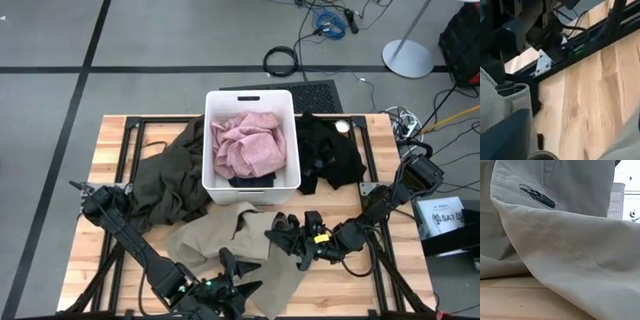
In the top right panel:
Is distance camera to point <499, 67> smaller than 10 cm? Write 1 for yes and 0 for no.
0
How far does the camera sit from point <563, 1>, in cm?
26.6 cm
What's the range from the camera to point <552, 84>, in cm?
65.3 cm
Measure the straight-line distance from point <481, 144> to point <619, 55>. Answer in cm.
50.2 cm
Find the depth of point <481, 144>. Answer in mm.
73 mm
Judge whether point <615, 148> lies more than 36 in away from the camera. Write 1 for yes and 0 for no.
0
